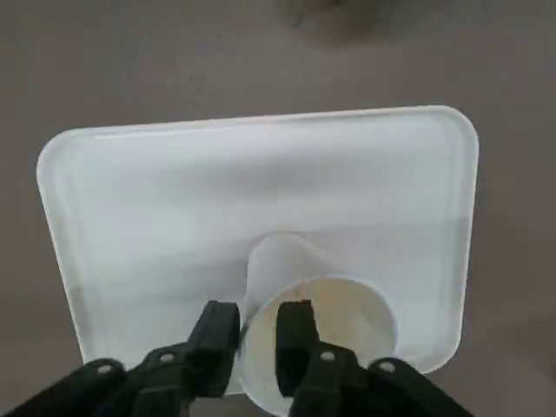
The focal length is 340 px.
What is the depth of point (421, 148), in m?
0.243
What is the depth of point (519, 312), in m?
0.286
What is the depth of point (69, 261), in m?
0.247
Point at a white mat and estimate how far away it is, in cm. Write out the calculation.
Pixel: (157, 218)
Opposite edges: (52, 239), (469, 239)
Span in the image = 469 - 52 = 417 px
Real span ~ 31.4 cm
Distance from the camera = focal length * real span / span in the image = 340 * 31.4 / 417 = 25.6 cm
